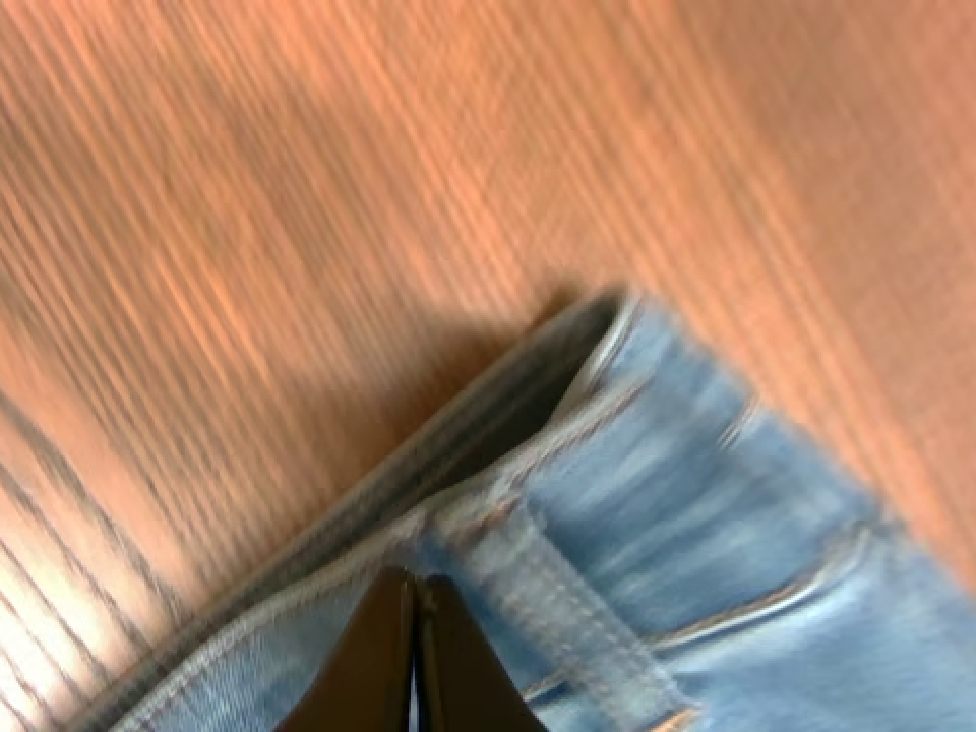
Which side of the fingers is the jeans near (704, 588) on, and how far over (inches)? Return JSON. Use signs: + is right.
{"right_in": 2.7}

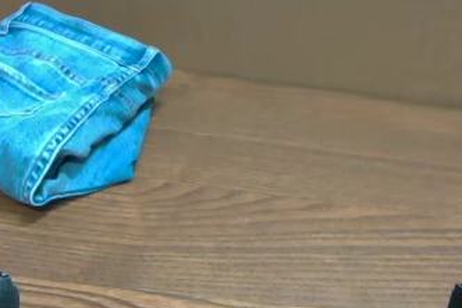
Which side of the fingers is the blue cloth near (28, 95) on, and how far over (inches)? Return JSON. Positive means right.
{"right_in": -7.2}

